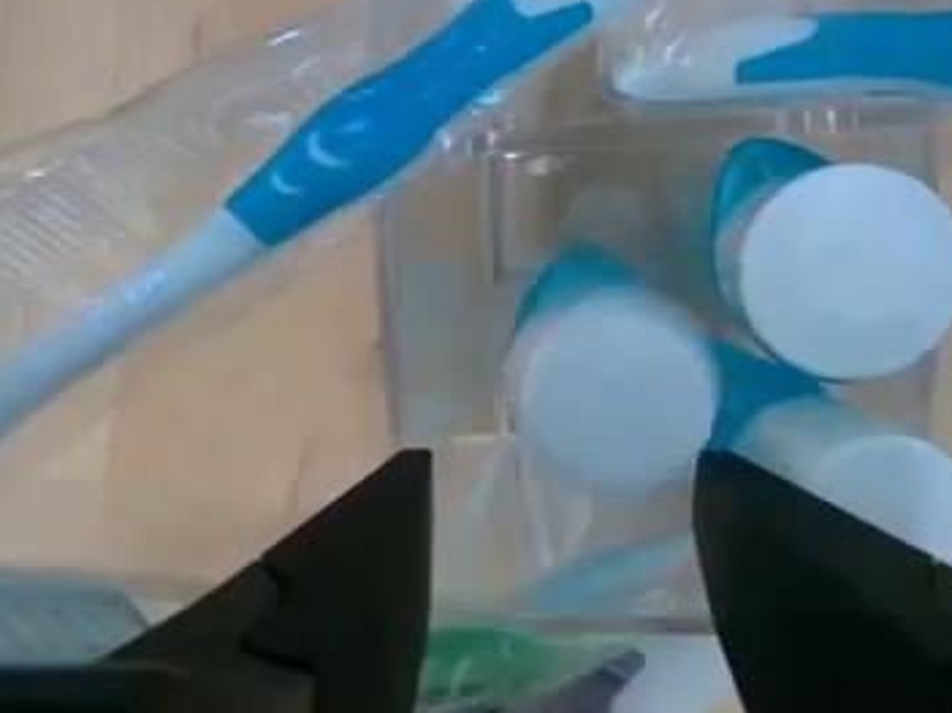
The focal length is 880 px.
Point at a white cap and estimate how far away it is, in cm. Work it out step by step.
Pixel: (847, 248)
Edge pixels: (847, 166), (847, 378)
Size in pixels = 378 − 166 = 212 px
True size ≈ 2.3 cm
Depth = focal length × true size ÷ size in pixels = 880 × 2.3 ÷ 212 = 9.5 cm
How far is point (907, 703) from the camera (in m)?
0.063
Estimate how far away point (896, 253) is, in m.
0.095
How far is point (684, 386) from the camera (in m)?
0.105
